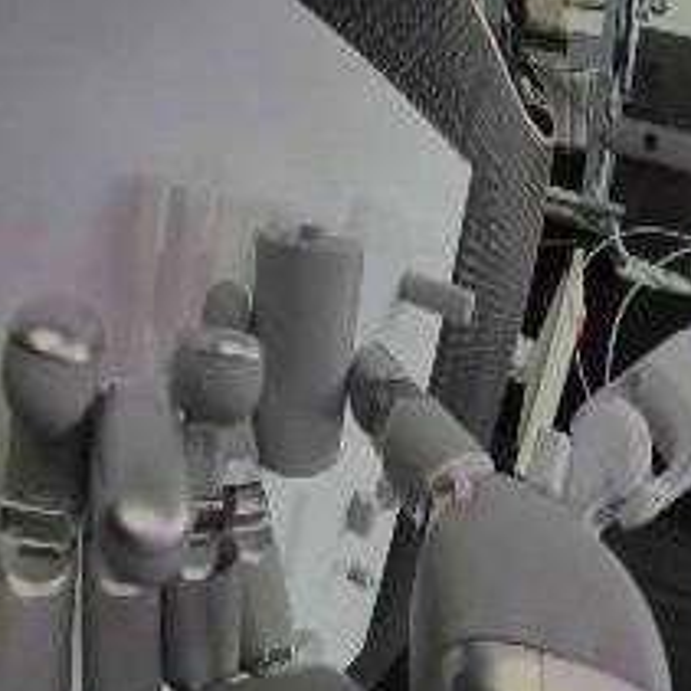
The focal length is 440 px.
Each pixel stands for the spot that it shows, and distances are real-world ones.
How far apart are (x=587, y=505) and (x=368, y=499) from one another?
0.804 feet

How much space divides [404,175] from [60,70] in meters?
0.186

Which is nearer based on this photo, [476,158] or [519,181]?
[476,158]

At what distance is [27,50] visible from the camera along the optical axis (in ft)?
0.264

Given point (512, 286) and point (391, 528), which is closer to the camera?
point (391, 528)

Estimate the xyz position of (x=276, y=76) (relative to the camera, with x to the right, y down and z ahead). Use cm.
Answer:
(-2.3, -7.9, 15.0)

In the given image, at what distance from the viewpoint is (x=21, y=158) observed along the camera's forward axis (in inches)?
3.36

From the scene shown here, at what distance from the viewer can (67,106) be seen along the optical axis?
9.2cm

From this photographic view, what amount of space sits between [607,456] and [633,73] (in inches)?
43.47

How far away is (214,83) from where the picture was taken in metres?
0.129

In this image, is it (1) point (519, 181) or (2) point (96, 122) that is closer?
(2) point (96, 122)

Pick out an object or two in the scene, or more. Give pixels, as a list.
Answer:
- upright grey cylinder [302, 355]

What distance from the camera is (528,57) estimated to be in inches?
45.95

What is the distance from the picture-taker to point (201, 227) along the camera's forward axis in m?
0.136

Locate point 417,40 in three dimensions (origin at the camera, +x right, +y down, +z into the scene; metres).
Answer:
(0.043, -0.141, 0.233)

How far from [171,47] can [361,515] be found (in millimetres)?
222

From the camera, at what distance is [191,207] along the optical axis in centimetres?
13.2

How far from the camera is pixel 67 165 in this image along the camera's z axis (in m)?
0.096
